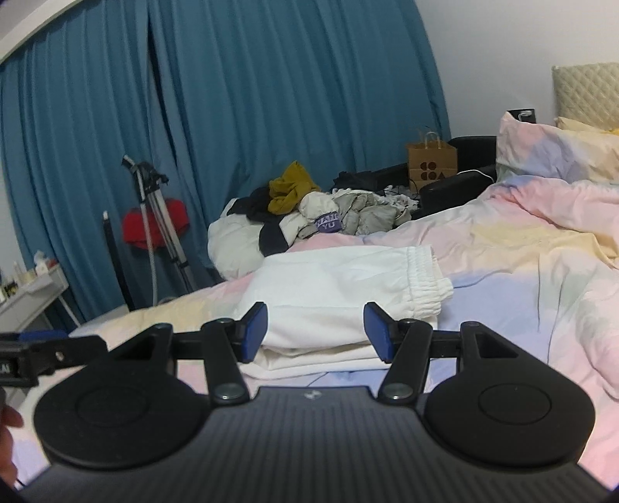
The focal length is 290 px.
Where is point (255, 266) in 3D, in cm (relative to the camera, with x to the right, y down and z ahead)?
(-24.2, 8.4, 111.2)

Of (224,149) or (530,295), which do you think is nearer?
(530,295)

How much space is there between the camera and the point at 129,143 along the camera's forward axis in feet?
4.522

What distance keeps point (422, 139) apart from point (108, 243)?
188.4 centimetres

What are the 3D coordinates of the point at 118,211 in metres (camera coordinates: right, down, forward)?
(-1.218, -0.203, 1.456)

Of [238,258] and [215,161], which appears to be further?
[215,161]

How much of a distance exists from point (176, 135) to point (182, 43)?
589mm

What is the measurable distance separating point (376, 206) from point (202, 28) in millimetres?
1472

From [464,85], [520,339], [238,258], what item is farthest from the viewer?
[464,85]

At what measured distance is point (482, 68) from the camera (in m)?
1.208

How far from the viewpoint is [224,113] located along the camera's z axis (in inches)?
57.39

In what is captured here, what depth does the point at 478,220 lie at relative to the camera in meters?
0.656

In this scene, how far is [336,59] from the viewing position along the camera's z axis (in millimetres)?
1471

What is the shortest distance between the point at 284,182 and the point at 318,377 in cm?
110.9

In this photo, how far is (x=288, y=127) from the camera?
5.126 ft

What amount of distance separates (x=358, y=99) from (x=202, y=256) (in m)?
1.318

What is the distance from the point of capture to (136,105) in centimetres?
131.9

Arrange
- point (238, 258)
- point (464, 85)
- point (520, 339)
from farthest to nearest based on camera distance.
1. point (464, 85)
2. point (238, 258)
3. point (520, 339)

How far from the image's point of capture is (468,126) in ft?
4.978

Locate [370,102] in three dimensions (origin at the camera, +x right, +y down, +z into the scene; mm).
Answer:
(321, -864, 1585)

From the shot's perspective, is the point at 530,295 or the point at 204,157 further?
the point at 204,157

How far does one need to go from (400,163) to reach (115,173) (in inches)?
69.79

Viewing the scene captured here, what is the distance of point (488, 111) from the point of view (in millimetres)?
1320
